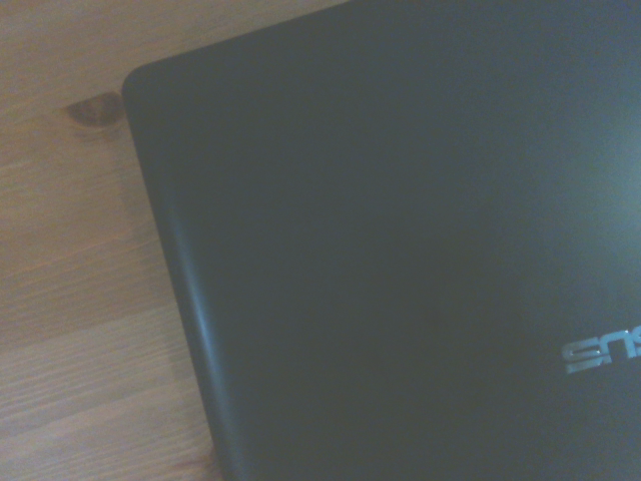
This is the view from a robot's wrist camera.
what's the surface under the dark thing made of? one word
wood
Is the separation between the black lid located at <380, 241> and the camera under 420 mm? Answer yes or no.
Yes.
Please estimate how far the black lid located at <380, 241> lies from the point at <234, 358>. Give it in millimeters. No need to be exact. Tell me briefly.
71 mm or so.
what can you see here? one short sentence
a dark asus laptop lying closed or lid-up on a wooden surface.
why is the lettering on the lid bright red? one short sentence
it isn't red, the lettering is silver.
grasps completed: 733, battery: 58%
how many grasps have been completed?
733 grasps
